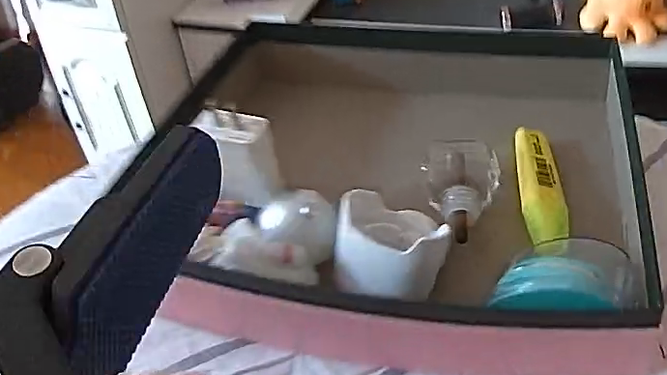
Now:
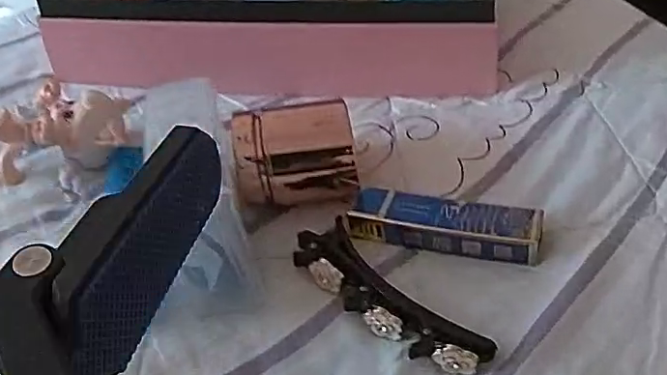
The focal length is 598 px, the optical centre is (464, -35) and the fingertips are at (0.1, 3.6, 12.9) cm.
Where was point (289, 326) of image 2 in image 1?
out of view
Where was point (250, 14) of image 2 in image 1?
[347, 304]
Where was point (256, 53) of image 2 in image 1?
[354, 334]
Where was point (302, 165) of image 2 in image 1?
out of view
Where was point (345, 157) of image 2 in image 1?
out of view
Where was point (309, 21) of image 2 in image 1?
[420, 318]
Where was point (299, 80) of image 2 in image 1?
[408, 359]
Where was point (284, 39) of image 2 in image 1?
[389, 329]
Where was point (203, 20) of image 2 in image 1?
[288, 299]
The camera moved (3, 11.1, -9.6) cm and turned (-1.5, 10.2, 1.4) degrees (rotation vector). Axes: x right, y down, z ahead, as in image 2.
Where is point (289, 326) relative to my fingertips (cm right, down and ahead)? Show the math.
Match in image 1: out of view, so can't triangulate
Depth: about 18.5 cm
Right of the camera: about -6.5 cm
Down from the camera: about 13.4 cm
From the fingertips = (right, down, depth) - fingertips = (-6.5, 13.4, 18.5) - (0.1, 3.6, 12.9) = (-6.6, 9.8, 5.6) cm
Between the fingers? no
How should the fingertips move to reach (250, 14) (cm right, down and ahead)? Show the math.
Match in image 1: (347, 304)
Lens distortion: too large to triangulate
Depth: about 30.3 cm
Right of the camera: about -11.4 cm
Down from the camera: about 2.6 cm
From the fingertips = (right, down, depth) - fingertips = (-11.4, 2.6, 30.3) - (0.1, 3.6, 12.9) = (-11.5, -1.0, 17.4) cm
Between the fingers? no
